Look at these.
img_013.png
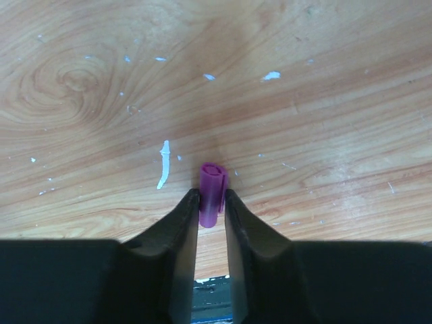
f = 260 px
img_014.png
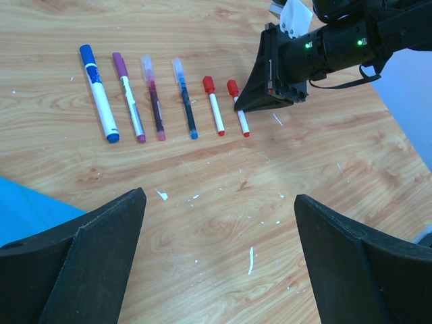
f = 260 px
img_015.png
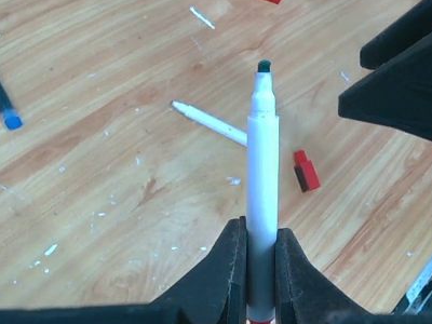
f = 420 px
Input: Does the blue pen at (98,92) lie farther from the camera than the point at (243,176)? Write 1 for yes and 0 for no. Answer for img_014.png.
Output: 0
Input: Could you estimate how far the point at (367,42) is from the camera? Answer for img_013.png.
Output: About 99 mm
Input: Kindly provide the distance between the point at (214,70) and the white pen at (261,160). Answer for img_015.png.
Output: About 248 mm
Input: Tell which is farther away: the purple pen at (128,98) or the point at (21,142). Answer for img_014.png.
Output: The purple pen at (128,98)
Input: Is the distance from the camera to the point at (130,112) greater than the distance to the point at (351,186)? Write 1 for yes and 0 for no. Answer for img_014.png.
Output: 0
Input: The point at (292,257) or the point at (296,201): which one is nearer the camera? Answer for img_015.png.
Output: The point at (292,257)
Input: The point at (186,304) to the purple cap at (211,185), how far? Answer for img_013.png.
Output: About 69 mm
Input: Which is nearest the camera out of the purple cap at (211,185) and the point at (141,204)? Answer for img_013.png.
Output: The purple cap at (211,185)
